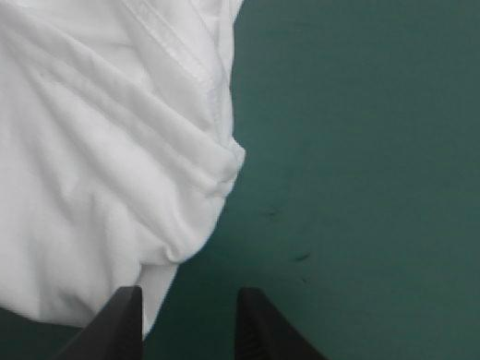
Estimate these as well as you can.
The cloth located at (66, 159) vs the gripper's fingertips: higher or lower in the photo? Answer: higher
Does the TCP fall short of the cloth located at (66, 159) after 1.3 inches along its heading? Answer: yes
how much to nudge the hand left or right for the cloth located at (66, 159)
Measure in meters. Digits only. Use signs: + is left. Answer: +0.049
